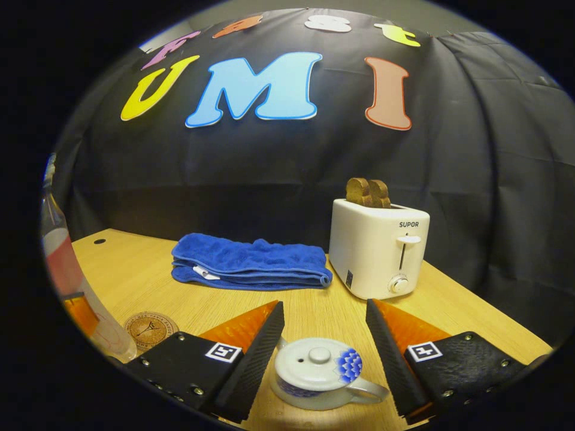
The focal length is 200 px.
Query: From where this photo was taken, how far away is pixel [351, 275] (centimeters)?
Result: 27.5
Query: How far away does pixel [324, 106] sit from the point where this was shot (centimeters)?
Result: 40.3
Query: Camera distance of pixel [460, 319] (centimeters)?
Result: 14.7
